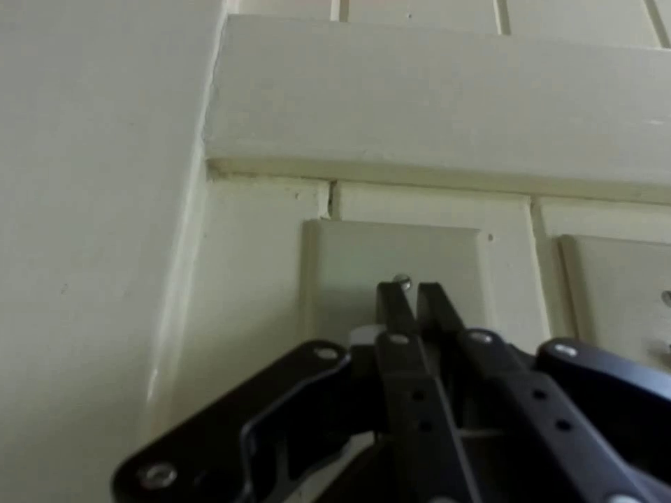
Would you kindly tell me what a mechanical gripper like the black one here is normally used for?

It is normally used for grasping and moving objects.

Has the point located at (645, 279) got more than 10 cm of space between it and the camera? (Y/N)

Y

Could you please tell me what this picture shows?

It shows a black gripper reaching up toward a square plate mounted on a cream-painted panelled wall.

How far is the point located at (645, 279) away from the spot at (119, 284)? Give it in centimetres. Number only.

18.6

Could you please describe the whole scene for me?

A black metal gripper with visible screws extends up from the bottom of the view, with its narrow jaws in front of a square, pale plate. The plate is fixed to a cream-painted wall of vertical boards, and part of another similar plate can be seen to the right. A wide horizontal board runs above the plates, and a plain, pale surface fills the left side.

